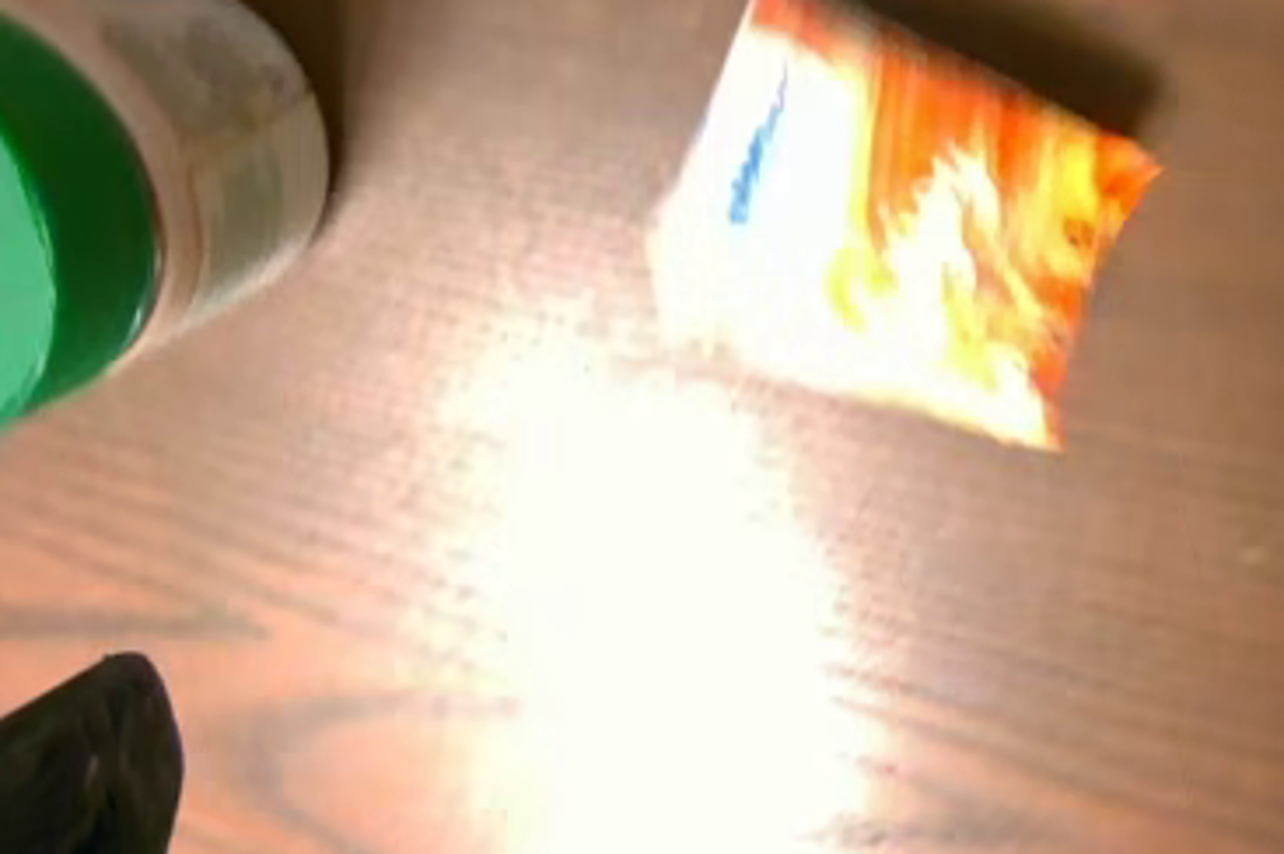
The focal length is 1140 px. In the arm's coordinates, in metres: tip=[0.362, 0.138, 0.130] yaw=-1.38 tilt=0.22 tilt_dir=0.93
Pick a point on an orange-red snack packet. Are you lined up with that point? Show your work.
Orange-red snack packet: pixel (897, 208)
Where the gripper would land: (819, 340)
Offset right in the picture ≈ 0.012 m
Offset up in the picture ≈ 0.026 m
Picture right, in the arm's axes = (cos(yaw), sin(yaw)) = (cos(-1.38), sin(-1.38)) = (0.190, -0.982)
Picture up, in the arm's axes = (-sin(yaw), cos(yaw)) = (0.982, 0.190)
Move = offset right × picture right + offset up × picture up = 0.012 × (0.190, -0.982) + 0.026 × (0.982, 0.190) = (0.028, -0.007) m
Target = tip + move = (0.362, 0.138) + (0.028, -0.007) = (0.390, 0.131) m
Length of the move = √(0.028² + (-0.007)²) = 0.029 m
Lined up (within 0.02 m)? 0.029 ≥ 0.02, so no
